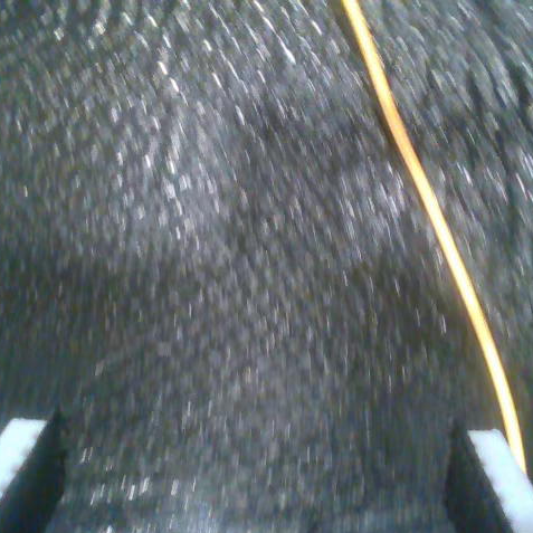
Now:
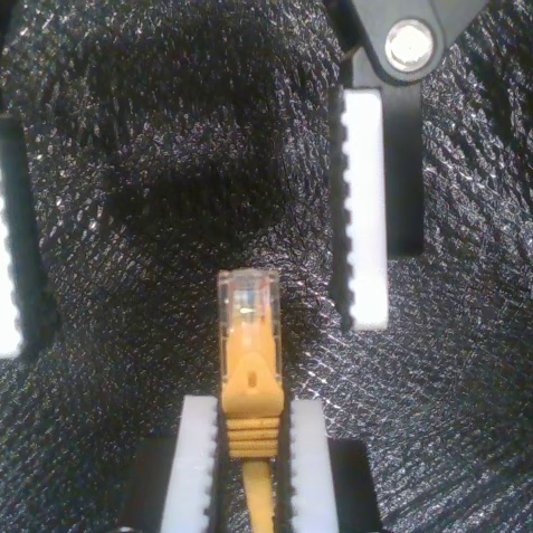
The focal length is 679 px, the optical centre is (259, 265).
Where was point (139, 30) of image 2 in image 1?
out of view
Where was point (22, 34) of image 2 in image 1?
out of view
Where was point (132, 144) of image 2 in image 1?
out of view
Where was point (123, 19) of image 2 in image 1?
out of view
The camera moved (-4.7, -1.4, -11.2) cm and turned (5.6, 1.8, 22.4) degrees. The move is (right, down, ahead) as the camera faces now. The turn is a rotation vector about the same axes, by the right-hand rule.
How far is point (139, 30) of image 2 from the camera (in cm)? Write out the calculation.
Same point in image 1: out of view, so can't triangulate
Estimated depth: about 45.4 cm
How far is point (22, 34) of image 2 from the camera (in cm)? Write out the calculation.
Same point in image 1: out of view, so can't triangulate
Estimated depth: about 45.3 cm
